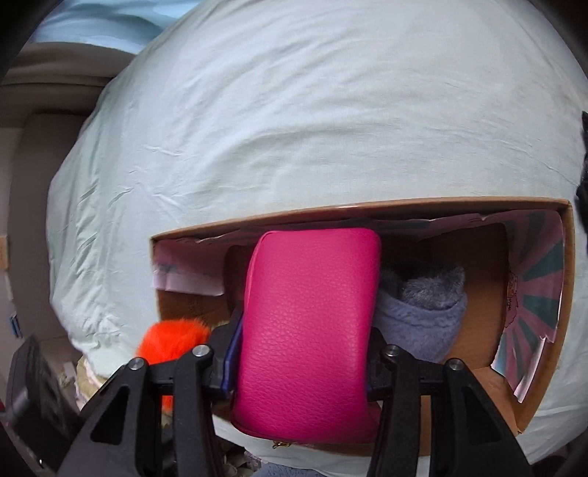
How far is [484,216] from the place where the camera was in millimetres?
82

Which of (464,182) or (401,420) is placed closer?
(401,420)

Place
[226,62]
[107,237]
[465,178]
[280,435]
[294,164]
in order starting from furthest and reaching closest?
[107,237]
[226,62]
[294,164]
[465,178]
[280,435]

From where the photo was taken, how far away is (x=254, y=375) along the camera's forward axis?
0.081m

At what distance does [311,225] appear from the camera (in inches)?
4.94

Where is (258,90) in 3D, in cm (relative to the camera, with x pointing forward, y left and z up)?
(22.4, 4.4, 19.9)

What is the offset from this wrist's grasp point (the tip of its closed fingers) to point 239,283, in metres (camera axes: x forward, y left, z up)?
(0.119, 0.064, 0.000)

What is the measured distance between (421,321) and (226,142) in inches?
10.82

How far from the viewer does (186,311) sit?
0.203 m

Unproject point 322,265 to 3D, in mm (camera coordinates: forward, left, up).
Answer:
(101, -12, -6)

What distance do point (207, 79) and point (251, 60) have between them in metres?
0.086

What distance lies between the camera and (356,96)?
17.9 cm

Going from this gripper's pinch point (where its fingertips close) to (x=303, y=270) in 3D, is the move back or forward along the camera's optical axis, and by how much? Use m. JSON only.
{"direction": "back", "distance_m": 0.027}

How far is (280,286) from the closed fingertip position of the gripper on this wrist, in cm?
3.6

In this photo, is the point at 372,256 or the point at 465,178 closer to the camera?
the point at 372,256

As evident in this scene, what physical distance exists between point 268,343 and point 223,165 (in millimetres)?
232

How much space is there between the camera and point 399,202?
92mm

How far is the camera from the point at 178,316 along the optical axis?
194 millimetres

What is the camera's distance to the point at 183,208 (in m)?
0.290

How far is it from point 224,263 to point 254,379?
0.184m

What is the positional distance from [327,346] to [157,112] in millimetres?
484

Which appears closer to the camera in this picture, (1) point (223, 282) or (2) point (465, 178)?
(2) point (465, 178)

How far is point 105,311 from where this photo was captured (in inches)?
19.31

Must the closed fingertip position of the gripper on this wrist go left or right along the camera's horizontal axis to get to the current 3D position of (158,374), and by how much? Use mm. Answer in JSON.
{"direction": "left", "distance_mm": 55}

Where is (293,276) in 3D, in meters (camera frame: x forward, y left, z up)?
(0.102, 0.000, -0.011)

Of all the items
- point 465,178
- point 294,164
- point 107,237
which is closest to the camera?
point 465,178

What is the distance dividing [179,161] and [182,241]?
0.176 m
